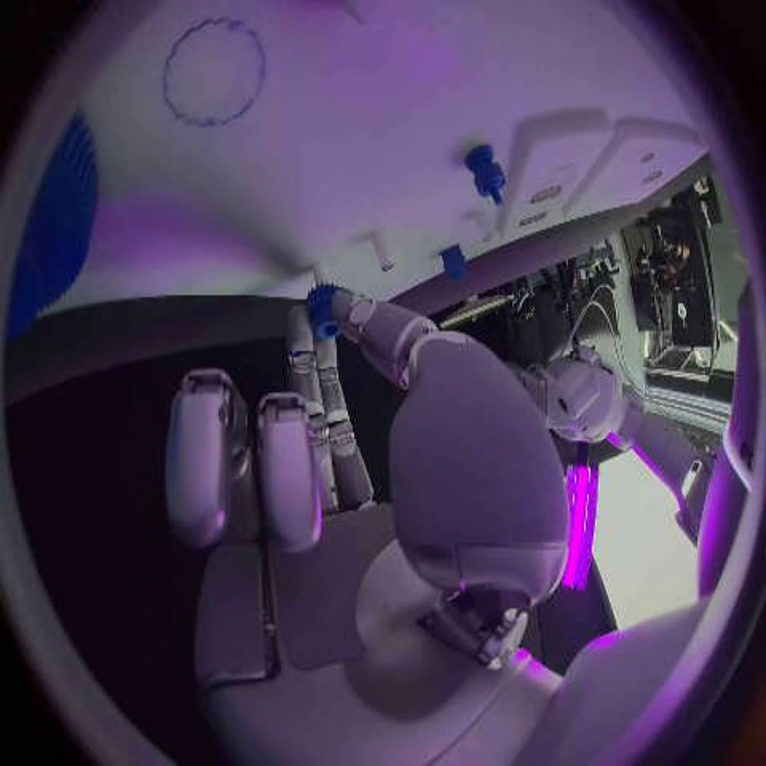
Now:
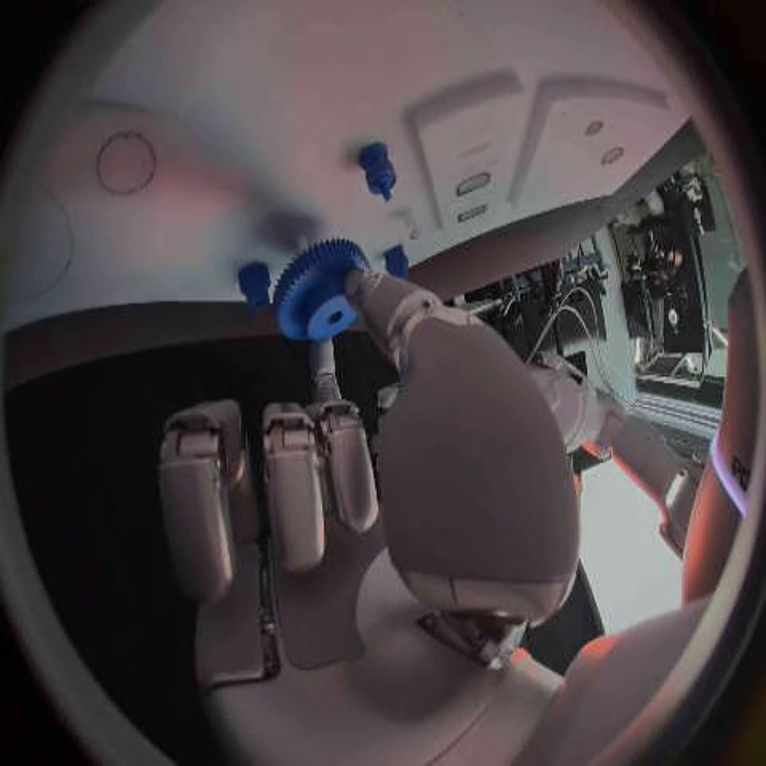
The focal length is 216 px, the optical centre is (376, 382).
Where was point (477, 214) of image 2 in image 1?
[537, 219]
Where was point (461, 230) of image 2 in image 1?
[517, 232]
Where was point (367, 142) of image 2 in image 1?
[484, 144]
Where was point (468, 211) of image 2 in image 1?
[531, 216]
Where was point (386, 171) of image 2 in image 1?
[499, 177]
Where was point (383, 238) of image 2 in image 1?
[450, 237]
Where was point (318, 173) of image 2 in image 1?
[432, 163]
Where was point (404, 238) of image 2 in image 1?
[472, 237]
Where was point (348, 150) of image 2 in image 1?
[466, 148]
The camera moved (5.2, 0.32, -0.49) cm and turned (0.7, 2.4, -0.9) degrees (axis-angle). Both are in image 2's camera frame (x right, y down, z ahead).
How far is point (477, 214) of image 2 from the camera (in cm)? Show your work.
In image 1: (537, 219)
Lens distortion: too large to triangulate
Depth by eye ≈ 15.3 cm
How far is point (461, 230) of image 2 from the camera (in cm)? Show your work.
In image 1: (517, 232)
Lens distortion: too large to triangulate
Depth by eye ≈ 18.6 cm
